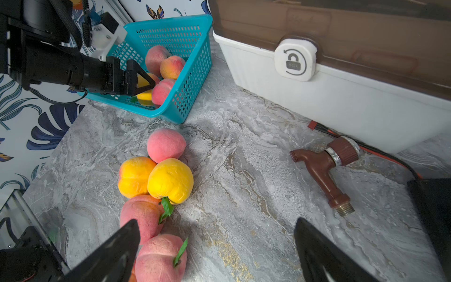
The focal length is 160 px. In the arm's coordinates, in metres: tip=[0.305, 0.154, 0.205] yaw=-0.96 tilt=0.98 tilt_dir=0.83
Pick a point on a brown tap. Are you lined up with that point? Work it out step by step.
Brown tap: pixel (324, 168)
Where the gripper would land if lowered straight down: (255, 227)
Offset right in the image ~ 0.114 m
Offset up in the image ~ 0.074 m
Image right, in the arm's axes = (cos(yaw), sin(yaw)) = (cos(-0.96), sin(-0.96)) = (0.574, -0.819)
Image up, in the arm's axes = (-sin(yaw), cos(yaw)) = (0.819, 0.574)
Move = offset right * image right + offset up * image up = 0.114 * (0.574, -0.819) + 0.074 * (0.819, 0.574) = (0.126, -0.051) m
Goal = tip + move = (0.305, 0.154) + (0.126, -0.051) = (0.431, 0.103) m
Length of the move = sqrt(0.126**2 + (-0.051)**2) = 0.136 m
Lined up (within 0.02 m)? 0.136 >= 0.02, so no
